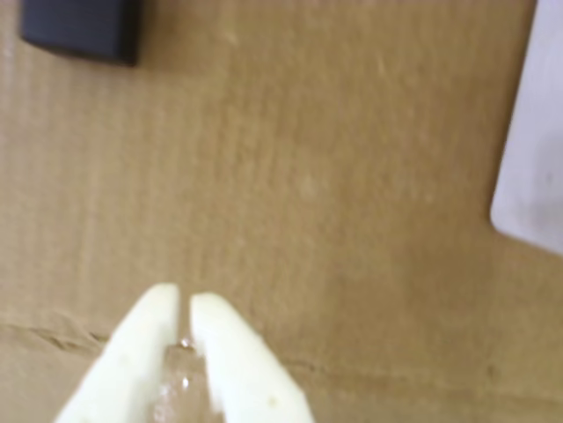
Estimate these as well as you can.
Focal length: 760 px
What depth does the camera see pixel (340,355) at? Answer: 156 mm
distance pixel (195,276) and pixel (476,320) Answer: 59 mm
Estimate the distance from the camera to pixel (527,193). Answer: 145 mm
Pixel (207,33) — depth? Answer: 146 mm
Report the depth value at pixel (196,392). Answer: 158 mm
